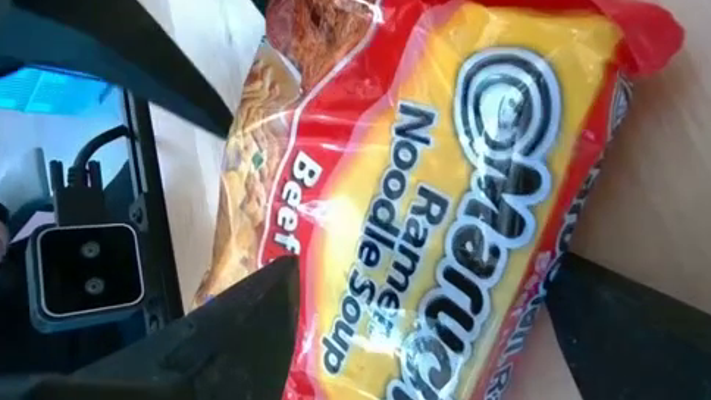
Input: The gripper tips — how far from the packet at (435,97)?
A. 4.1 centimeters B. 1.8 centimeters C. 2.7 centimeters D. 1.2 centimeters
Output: A
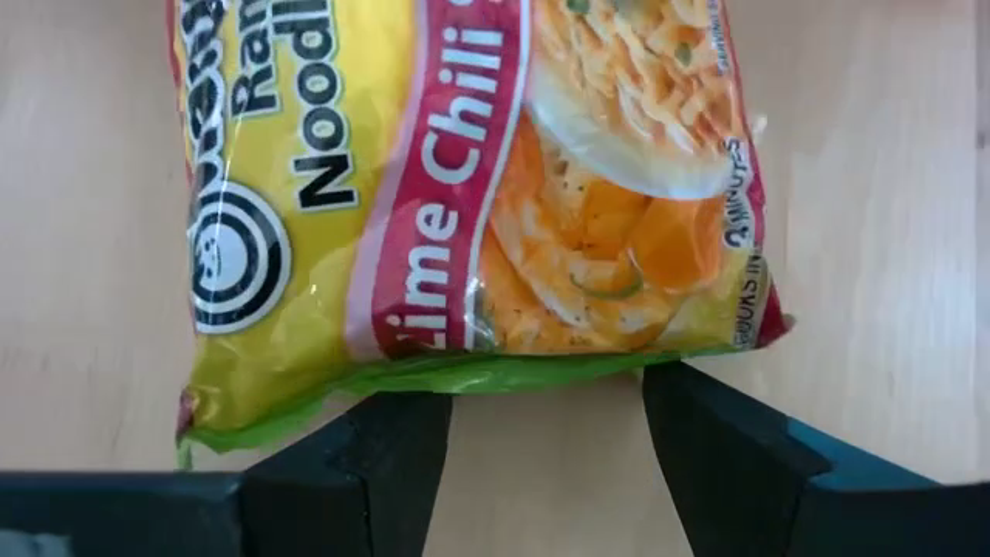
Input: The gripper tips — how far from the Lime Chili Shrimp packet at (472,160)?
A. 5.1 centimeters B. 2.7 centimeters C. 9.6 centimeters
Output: A
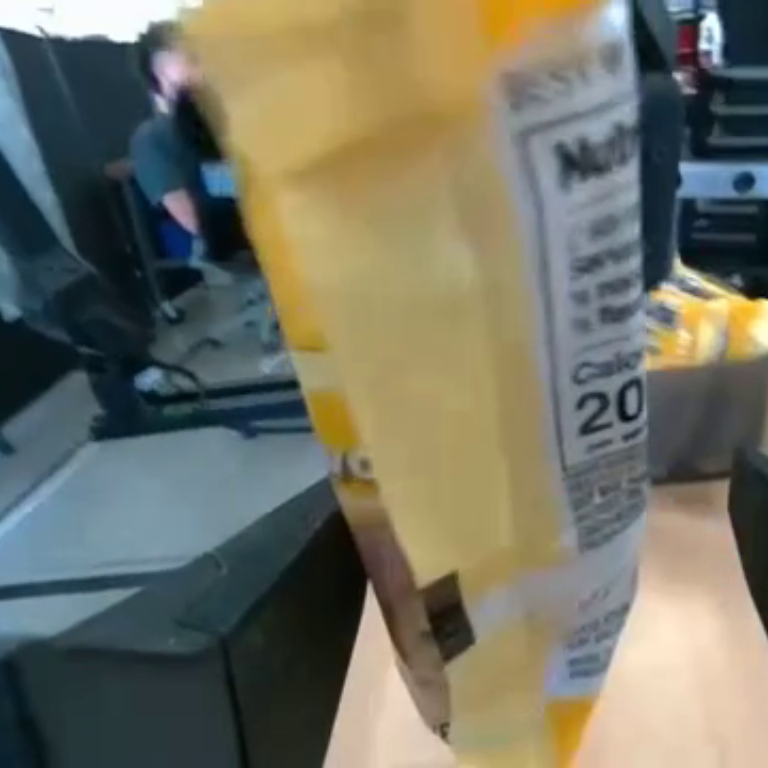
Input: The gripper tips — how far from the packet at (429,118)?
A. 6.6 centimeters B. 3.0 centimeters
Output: A
